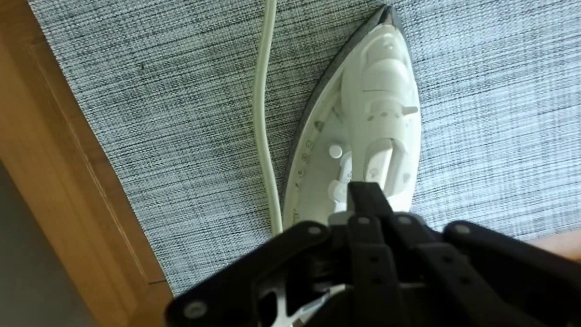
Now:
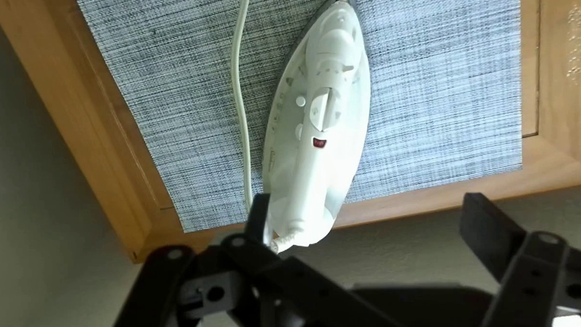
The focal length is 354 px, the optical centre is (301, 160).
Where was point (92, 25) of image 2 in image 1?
[62, 60]
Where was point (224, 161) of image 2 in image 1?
[230, 223]
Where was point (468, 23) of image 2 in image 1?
[537, 50]
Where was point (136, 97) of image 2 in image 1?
[119, 148]
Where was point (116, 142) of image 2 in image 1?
[92, 204]
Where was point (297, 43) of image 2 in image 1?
[328, 77]
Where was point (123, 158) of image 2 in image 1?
[102, 222]
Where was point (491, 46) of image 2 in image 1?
[566, 76]
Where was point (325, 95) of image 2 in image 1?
[389, 150]
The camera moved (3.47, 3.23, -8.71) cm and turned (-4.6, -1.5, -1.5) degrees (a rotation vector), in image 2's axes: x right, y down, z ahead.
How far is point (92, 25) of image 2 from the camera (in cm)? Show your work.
Same point in image 1: (62, 60)
Lens distortion: small
With the camera's turn undone = (62, 60) rotated by (4.6, 1.5, 1.5) degrees = (72, 24)
Disparity in x = 72 − 92 = -20 px
Pixels from centre = 72 − 301 = -229 px
Depth = (focal length × move right − pixels from centre × move ahead) ÷ disparity = (354 × 3.47 − (-229) × (-8.71)) ÷ (-20) = (1228.38 − 1994.59) ÷ (-20) = -766.21 ÷ (-20) = 38.3 cm
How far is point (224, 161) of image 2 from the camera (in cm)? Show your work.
Same point in image 1: (230, 223)
Lens distortion: small
With the camera's turn undone = (230, 223) rotated by (4.6, 1.5, 1.5) degrees = (239, 192)
Disparity in y = 192 − 161 = 31 px
Pixels from centre = 192 − 160 = 32 px
Depth = (focal length × move down − pixels from centre × move ahead) ÷ disparity = (354 × 3.23 − 32 × (-8.71)) ÷ 31 = (1143.42 − (-278.72)) ÷ 31 = 1422.14 ÷ 31 = 45.9 cm
